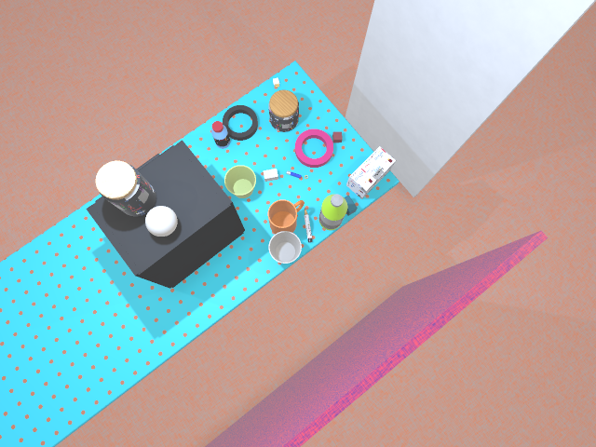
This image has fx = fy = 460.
How far from the camera would you say the bottle at 332,211 is?
a: 2.1 meters
b: 3.8 meters
c: 1.2 meters
d: 6.9 meters
c: 1.2 meters

Verify: the jar at 283,111 has smaller depth from the camera than point 432,393.
a: Yes
b: No
a: Yes

Which is farther out, the cup at 285,247 or point 70,48?
a: the cup at 285,247
b: point 70,48
b: point 70,48

Point 232,190 is how far from the camera?
a: 1.3 meters
b: 0.9 meters
a: 1.3 meters

in the picture how much farther away point 555,84 is than the box at 371,172
a: 9.1 meters
b: 2.2 meters
c: 1.1 meters
d: 4.5 meters
c: 1.1 meters

depth of point 288,214
a: 0.2 meters
b: 0.7 meters
c: 0.3 meters
d: 1.3 meters
d: 1.3 meters

